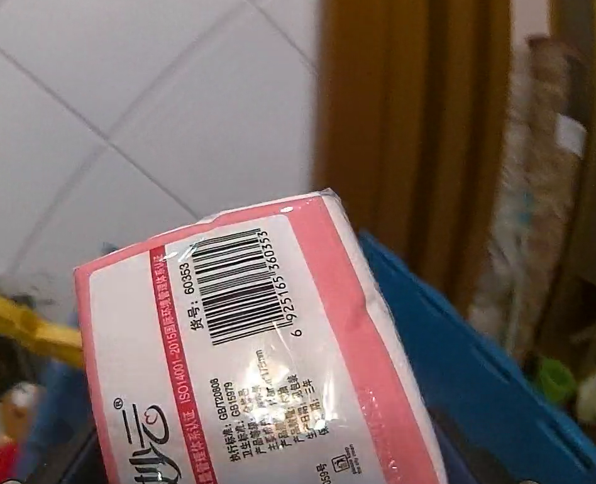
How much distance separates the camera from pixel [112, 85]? Roughly 0.663 m from the viewpoint.
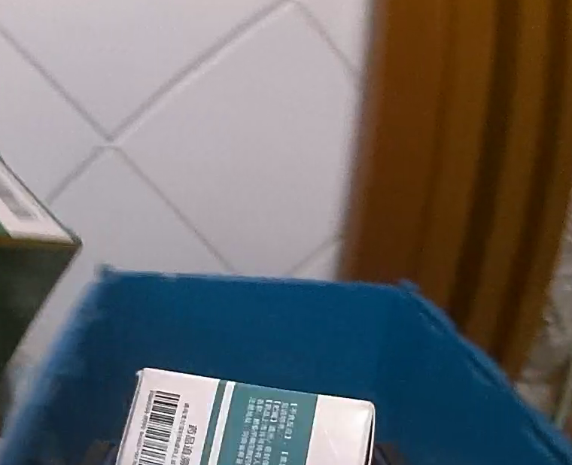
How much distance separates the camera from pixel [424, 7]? Roughly 0.708 m from the viewpoint.
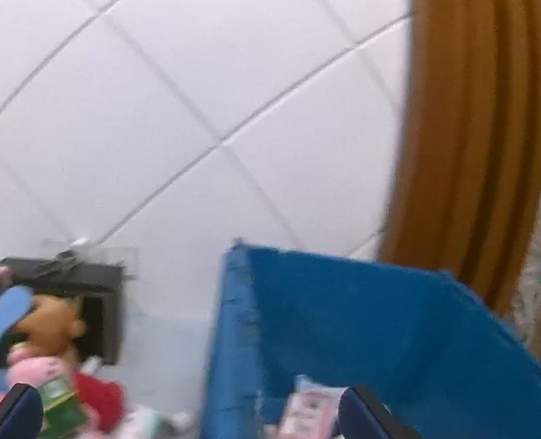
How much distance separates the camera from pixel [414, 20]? Roughly 0.726 m from the viewpoint.
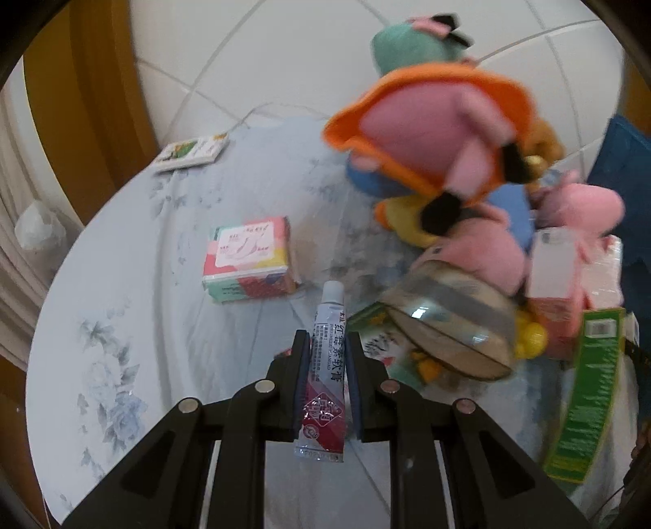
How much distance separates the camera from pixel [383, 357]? Roughly 0.187 m from the viewpoint.
